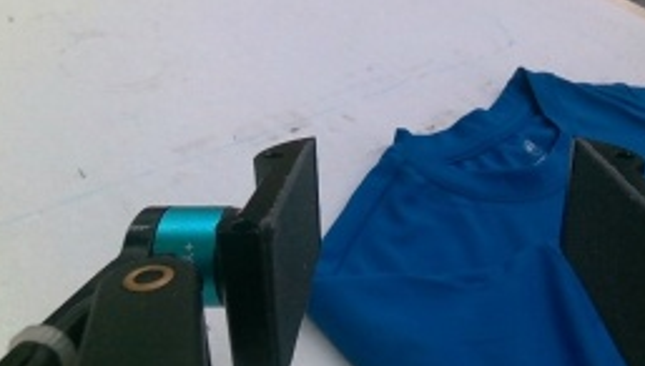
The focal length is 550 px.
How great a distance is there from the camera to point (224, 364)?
0.583ft

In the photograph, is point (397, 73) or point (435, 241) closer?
point (435, 241)

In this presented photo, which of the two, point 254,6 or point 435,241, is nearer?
point 435,241

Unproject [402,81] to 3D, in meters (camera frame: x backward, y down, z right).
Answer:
(-0.327, -0.062, 0.049)

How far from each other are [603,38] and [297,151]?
1.420 feet

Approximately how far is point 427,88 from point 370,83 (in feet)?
0.121

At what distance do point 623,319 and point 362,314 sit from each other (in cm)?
11.5

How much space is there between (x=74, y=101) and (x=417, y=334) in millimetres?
188

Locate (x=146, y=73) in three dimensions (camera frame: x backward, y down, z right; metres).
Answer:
(-0.290, -0.056, -0.088)

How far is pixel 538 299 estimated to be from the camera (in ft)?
0.690

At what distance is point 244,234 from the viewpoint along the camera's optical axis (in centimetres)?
7.8

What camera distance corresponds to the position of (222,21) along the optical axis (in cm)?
34.5

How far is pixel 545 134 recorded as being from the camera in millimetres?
300

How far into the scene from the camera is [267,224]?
0.079m

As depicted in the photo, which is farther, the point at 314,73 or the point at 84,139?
the point at 314,73

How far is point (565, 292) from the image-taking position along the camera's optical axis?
21.1cm

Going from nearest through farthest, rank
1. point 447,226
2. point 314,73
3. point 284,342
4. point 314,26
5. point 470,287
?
1. point 284,342
2. point 470,287
3. point 447,226
4. point 314,73
5. point 314,26

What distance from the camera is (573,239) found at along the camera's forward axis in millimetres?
107

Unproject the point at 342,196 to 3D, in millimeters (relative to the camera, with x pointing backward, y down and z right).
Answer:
(-243, 6, 10)

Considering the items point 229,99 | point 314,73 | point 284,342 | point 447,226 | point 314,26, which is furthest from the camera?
point 314,26

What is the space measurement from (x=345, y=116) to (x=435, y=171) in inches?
2.45

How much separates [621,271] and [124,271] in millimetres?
74

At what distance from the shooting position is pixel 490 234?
0.236 meters
